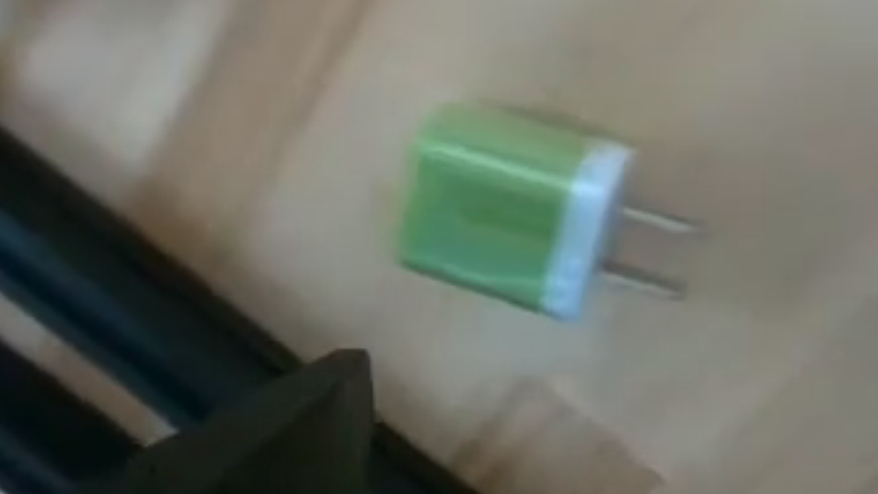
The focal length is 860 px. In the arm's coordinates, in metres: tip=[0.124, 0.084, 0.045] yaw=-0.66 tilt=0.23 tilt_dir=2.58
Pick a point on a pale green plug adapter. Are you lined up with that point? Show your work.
Pale green plug adapter: at (517, 186)
Where the gripper would land: (684, 220)
Gap right in the image ≈ -0.025 m
Gap up in the image ≈ 0.014 m
Image right, in the arm's axes = (cos(yaw), sin(yaw)) = (cos(-0.66), sin(-0.66)) = (0.790, -0.613)
Image up, in the arm's axes = (-sin(yaw), cos(yaw)) = (0.613, 0.790)
Move = gap right * image right + gap up * image up = -0.025 * (0.790, -0.613) + 0.014 * (0.613, 0.790) = (-0.011, 0.026) m
Goal = tip + move = (0.124, 0.084) + (-0.011, 0.026) = (0.113, 0.110) m
Length of the move = sqrt((-0.011)^2 + 0.026^2) = 0.028 m
Lined up (within 0.02 m)? 0.028 >= 0.02, so no
